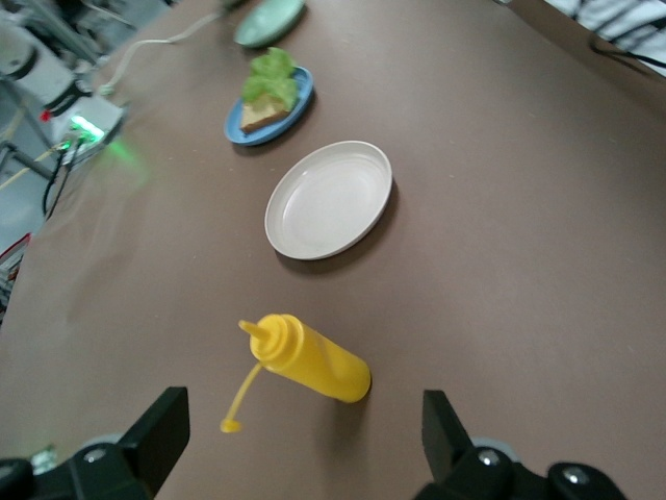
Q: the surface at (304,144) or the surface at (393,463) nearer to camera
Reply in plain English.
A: The surface at (304,144) and the surface at (393,463) differ in depth, and the closer of them is the surface at (393,463).
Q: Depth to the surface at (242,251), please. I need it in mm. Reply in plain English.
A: The camera sees the surface at (242,251) at a depth of 618mm.
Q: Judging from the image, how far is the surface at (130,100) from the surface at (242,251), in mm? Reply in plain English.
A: The actual distance between the surface at (130,100) and the surface at (242,251) is close to 919mm.
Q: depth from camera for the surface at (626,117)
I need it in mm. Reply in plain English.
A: From the lens, the surface at (626,117) is about 433mm away.
